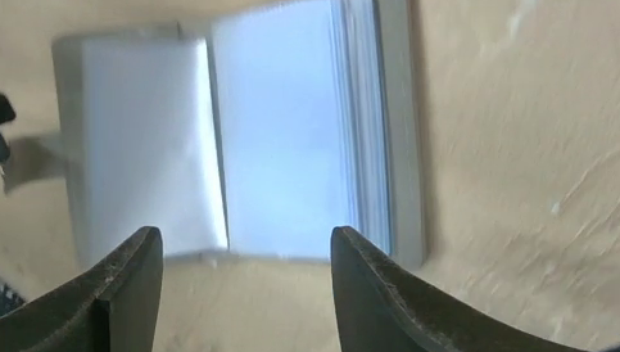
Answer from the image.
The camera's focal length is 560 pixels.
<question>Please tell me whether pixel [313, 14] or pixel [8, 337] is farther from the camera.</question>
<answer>It's pixel [313, 14].</answer>
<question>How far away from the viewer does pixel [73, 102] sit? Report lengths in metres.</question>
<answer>About 0.231 m from the camera.</answer>
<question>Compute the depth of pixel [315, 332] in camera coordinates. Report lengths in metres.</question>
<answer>Its depth is about 0.231 m.</answer>
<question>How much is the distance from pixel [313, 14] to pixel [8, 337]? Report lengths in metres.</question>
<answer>Around 0.158 m, point to point.</answer>
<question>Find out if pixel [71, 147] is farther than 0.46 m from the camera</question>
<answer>no</answer>
